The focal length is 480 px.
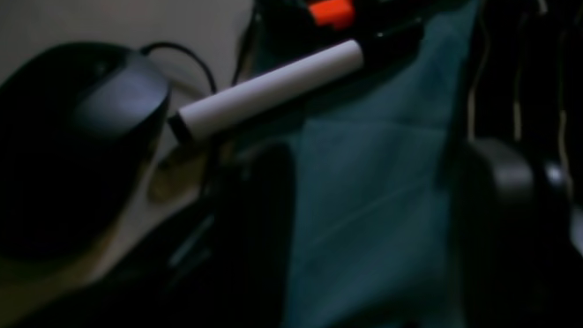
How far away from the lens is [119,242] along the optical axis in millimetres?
253

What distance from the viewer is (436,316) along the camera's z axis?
8.91 inches

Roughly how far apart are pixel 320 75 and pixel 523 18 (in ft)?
0.387

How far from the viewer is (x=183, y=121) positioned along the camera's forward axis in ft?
0.829

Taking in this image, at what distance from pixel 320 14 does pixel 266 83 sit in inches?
1.90

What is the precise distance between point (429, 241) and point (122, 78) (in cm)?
17.0

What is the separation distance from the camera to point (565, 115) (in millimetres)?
252

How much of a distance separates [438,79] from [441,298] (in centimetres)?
12.5

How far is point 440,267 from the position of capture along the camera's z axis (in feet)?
0.770

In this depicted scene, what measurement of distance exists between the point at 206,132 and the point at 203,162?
0.66 inches

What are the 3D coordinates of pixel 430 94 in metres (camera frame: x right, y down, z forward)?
(0.079, -0.040, 0.268)

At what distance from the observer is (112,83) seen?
0.842 feet

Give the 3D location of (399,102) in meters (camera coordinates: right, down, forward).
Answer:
(0.061, -0.034, 0.267)

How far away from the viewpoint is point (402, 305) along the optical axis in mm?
227

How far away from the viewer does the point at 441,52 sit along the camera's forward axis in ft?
0.912

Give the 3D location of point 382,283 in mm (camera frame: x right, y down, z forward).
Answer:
(45, 59, 231)

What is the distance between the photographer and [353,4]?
0.887ft

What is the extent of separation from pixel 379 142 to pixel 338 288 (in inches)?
3.23
